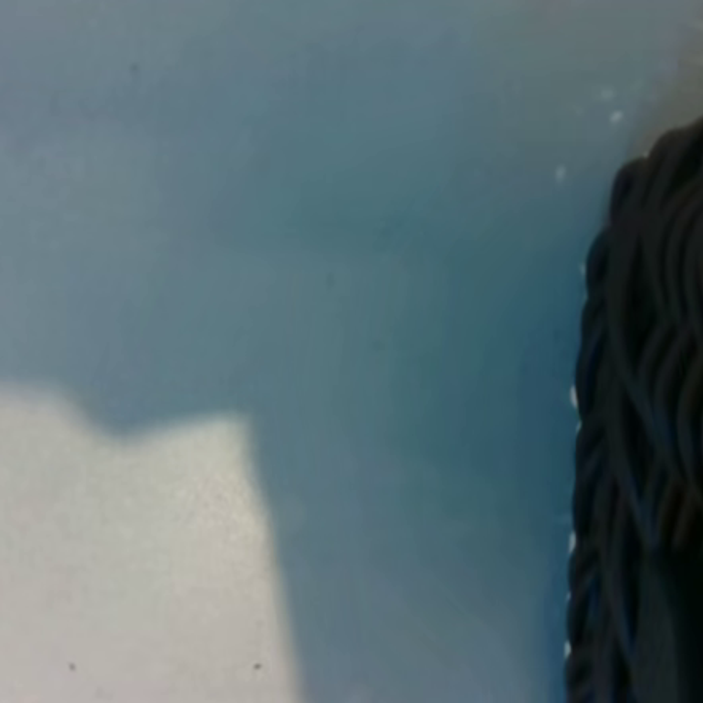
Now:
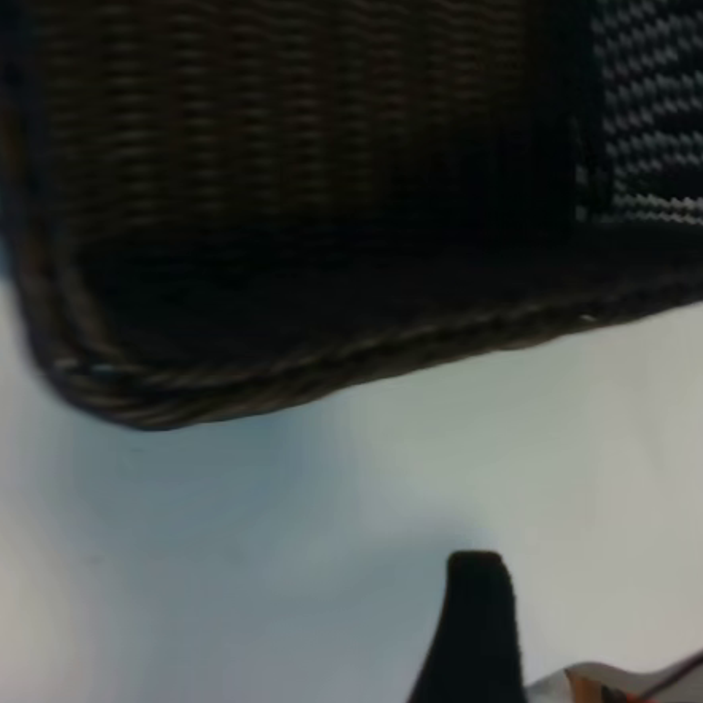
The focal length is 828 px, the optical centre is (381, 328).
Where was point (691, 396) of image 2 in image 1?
out of view
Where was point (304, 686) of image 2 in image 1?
out of view
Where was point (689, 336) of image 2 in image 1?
out of view
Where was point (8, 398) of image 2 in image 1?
out of view
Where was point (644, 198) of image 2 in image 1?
out of view
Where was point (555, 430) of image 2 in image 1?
out of view
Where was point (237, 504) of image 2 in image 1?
out of view
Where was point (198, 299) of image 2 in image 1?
out of view
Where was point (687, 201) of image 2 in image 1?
out of view
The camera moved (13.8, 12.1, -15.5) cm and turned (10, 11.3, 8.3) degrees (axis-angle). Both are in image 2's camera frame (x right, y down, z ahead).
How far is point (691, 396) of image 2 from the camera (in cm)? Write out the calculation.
Same point in image 1: out of view, so can't triangulate
Depth by eye ≈ 46.7 cm
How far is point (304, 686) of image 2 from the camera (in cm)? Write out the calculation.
Same point in image 1: out of view, so can't triangulate
Depth by eye ≈ 33.6 cm
